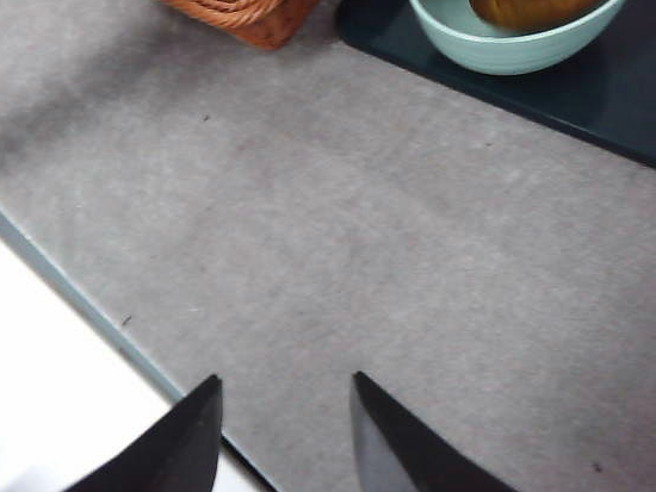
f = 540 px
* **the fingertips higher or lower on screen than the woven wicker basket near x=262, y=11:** lower
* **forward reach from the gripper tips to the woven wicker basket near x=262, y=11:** 26.4 centimeters
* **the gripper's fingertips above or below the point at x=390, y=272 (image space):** below
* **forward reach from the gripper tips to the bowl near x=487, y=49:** 19.5 centimeters
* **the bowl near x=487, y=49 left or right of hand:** right
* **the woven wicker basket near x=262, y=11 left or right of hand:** left
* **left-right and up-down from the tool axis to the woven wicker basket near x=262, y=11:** 1.3 centimeters to the left; 9.7 centimeters up
